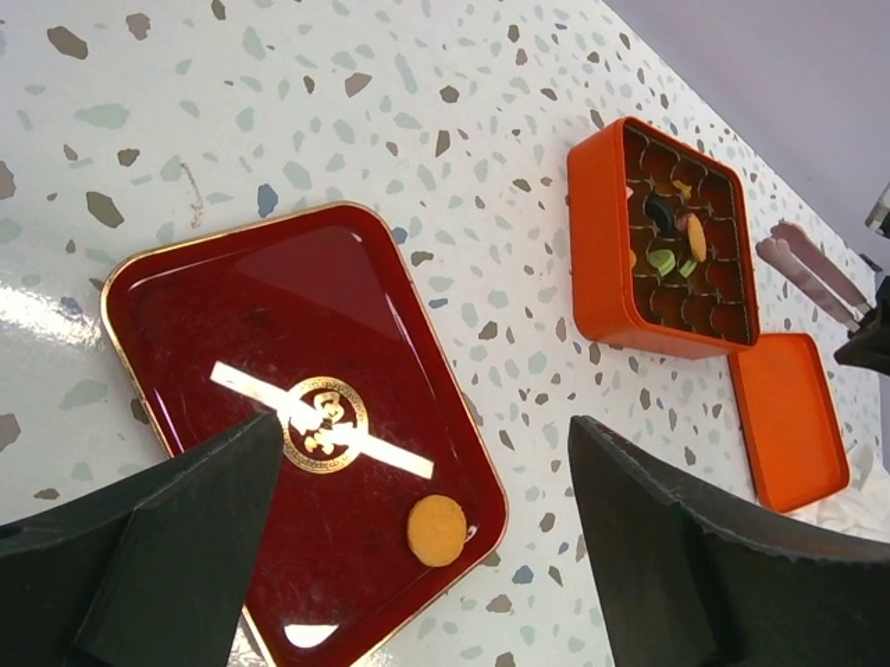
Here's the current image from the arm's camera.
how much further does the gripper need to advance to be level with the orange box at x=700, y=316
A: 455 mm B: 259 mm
B
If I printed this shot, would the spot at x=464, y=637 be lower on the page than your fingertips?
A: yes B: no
A
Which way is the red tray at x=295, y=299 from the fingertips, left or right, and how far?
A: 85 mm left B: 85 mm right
A
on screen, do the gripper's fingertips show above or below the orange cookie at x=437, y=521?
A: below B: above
B
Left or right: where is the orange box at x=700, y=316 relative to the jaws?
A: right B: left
A
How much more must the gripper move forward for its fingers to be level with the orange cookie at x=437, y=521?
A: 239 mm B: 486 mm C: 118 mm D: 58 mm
D
